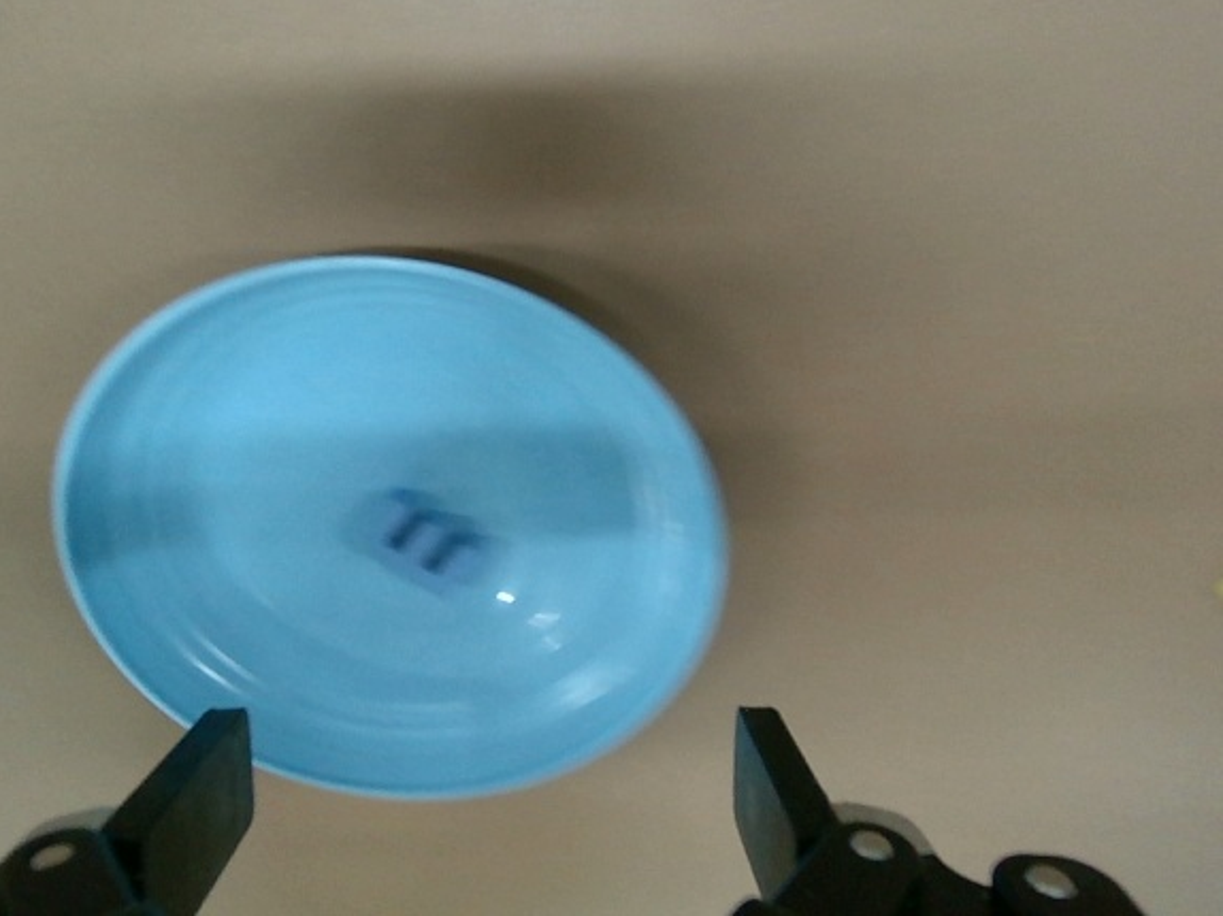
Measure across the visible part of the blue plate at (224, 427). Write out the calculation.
True span ≈ 19.5 cm
Opposite edges: (54, 528), (723, 528)
Apparent span = 723 − 54 = 669 px
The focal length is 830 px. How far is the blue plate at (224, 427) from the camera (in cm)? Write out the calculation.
Depth = focal length × true span / apparent span = 830 × 19.5 / 669 = 24.2 cm
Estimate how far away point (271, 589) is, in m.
0.28
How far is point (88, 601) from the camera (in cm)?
25.1
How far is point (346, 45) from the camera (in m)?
0.21
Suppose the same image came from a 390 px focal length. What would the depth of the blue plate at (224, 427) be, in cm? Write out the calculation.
Depth = focal length × true span / apparent span = 390 × 19.5 / 669 = 11.4 cm
